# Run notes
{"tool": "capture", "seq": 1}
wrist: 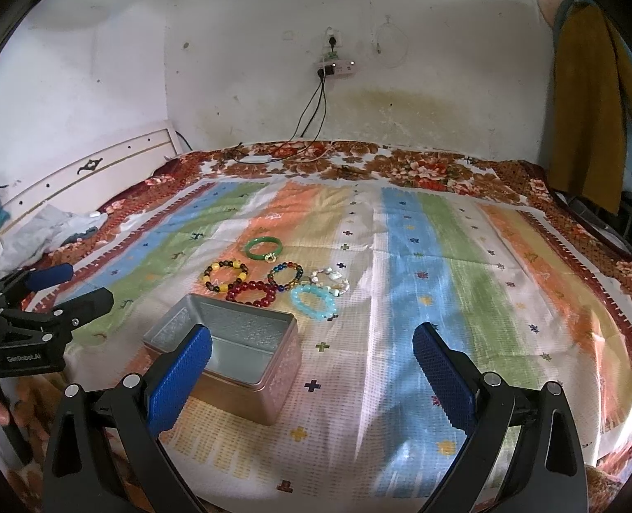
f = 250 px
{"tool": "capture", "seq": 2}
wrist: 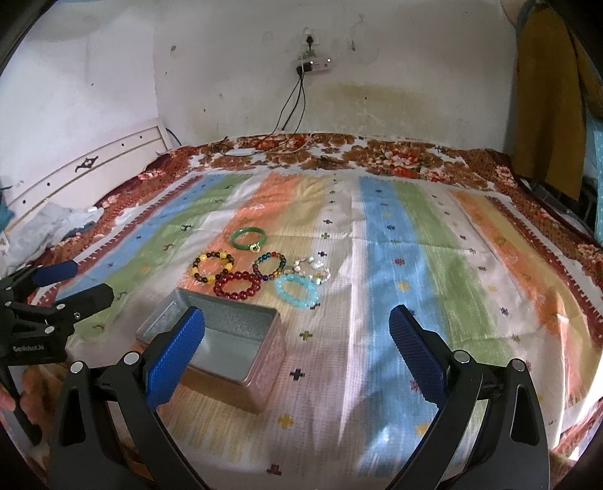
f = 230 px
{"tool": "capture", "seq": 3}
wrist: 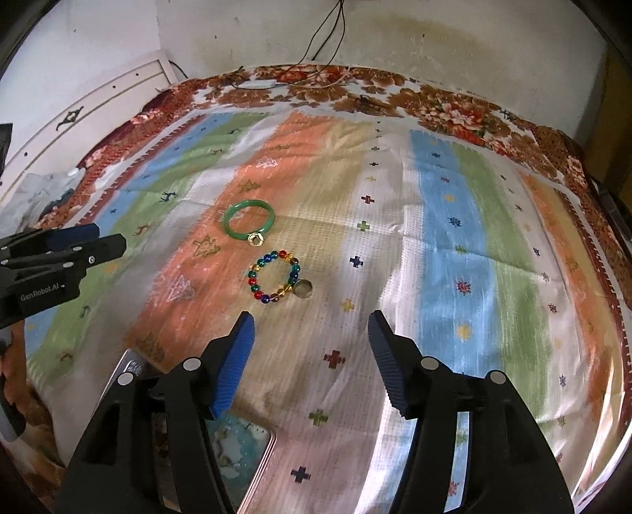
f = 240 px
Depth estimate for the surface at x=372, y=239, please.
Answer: ~305 millimetres.
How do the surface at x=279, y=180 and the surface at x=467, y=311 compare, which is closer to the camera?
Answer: The surface at x=467, y=311.
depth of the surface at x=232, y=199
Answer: ~362 millimetres.
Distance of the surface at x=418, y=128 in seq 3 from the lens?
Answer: ~545 millimetres.
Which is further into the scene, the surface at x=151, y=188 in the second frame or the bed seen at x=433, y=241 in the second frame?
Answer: The surface at x=151, y=188 in the second frame.
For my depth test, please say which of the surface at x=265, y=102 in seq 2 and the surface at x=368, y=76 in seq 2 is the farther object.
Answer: The surface at x=265, y=102 in seq 2.
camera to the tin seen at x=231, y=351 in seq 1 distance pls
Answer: ~280 millimetres.
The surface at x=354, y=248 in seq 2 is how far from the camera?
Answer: ~429 millimetres.
